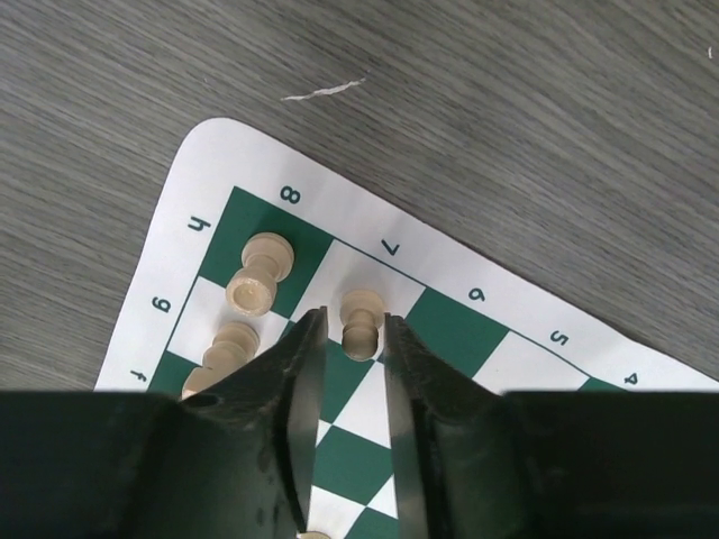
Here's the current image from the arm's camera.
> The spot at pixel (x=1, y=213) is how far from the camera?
15.1 cm, roughly.
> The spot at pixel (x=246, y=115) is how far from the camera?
13.6 cm, roughly.
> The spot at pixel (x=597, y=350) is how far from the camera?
16.4 cm, roughly.
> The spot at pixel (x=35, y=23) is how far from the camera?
12.7 cm, roughly.
